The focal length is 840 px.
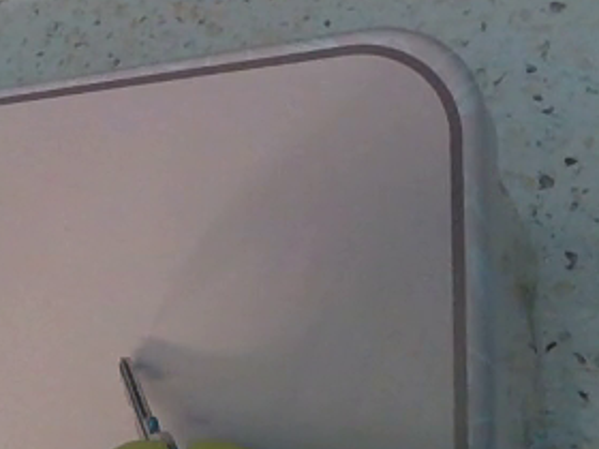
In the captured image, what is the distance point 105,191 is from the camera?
12.7cm

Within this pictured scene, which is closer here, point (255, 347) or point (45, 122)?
point (255, 347)

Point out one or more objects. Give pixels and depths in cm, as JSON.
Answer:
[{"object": "key", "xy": [144, 405], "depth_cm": 11.3}, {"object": "tin", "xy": [296, 212], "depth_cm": 11.6}]

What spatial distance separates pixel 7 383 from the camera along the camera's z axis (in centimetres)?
12.3

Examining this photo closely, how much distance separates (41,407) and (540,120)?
0.126 metres

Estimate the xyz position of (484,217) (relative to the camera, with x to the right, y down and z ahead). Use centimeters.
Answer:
(2.3, -0.1, 10.9)

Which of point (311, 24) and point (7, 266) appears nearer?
point (7, 266)

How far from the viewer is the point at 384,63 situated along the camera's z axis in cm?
11.9

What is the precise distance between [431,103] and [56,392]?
0.067 metres

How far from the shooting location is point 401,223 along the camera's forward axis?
11.1cm

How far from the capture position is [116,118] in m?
0.131

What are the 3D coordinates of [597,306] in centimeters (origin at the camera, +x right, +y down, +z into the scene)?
(5.9, 1.6, 17.9)

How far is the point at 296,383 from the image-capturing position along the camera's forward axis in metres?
0.109

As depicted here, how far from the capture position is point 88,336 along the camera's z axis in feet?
0.396

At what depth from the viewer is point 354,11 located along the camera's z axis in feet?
0.711

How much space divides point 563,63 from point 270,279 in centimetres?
11.1

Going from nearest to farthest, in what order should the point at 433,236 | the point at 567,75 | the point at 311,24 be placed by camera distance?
1. the point at 433,236
2. the point at 567,75
3. the point at 311,24

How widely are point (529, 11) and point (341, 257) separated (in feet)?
0.376
